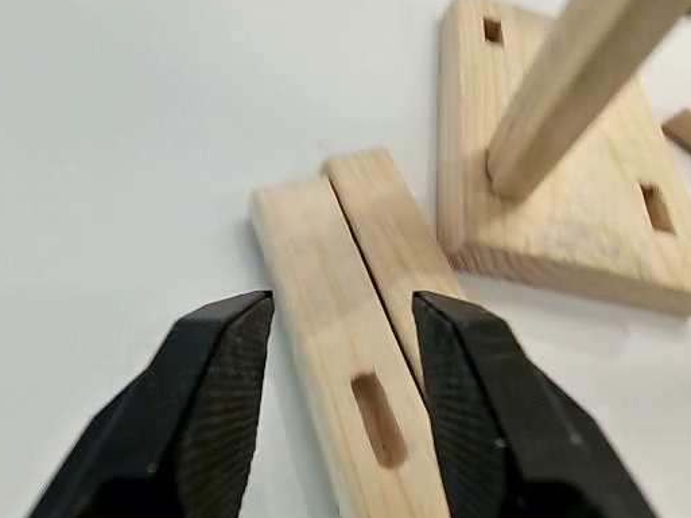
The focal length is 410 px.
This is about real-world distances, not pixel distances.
Input: The spot at pixel <310, 367> and the spot at pixel <500, 71>: distance?
Output: 20.9 centimeters.
Input: Does the spot at pixel <178, 363> appear closer to the camera than the spot at pixel <419, 221> in this picture? Yes or no?
Output: Yes.
Input: The spot at pixel <419, 221> is how far from the spot at pixel <307, 326>?
Output: 7.1 centimeters.
Input: Which is farther away in this picture, the spot at pixel <500, 71> or the spot at pixel <571, 280>?
Output: The spot at pixel <500, 71>.
Input: Need the farther of the spot at pixel <307, 326> and the spot at pixel <671, 127> from the camera.
Output: The spot at pixel <671, 127>.
Input: Where along the depth axis is the spot at pixel <310, 367>, counting from the camera?
Output: 13.3 centimeters.
